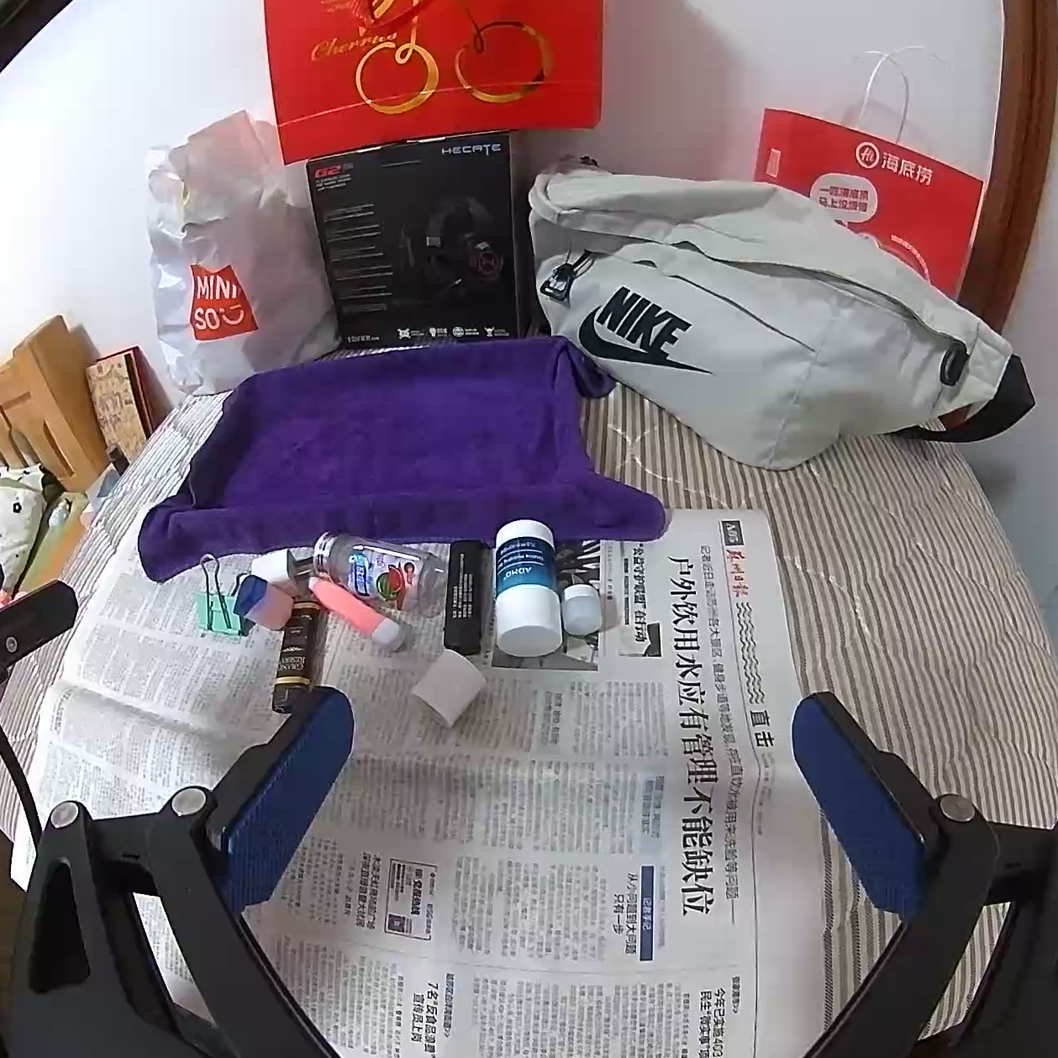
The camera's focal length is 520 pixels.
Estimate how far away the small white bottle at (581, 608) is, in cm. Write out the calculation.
Actual span ≈ 3.1 cm
Endpoints: (581, 584), (581, 638)
Apparent span = 638 - 584 = 54 px
Distance = focal length · actual span / apparent span = 520 · 3.1 / 54 = 29.9 cm
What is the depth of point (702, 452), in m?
0.410
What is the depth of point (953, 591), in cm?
31.6
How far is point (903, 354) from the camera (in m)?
0.284
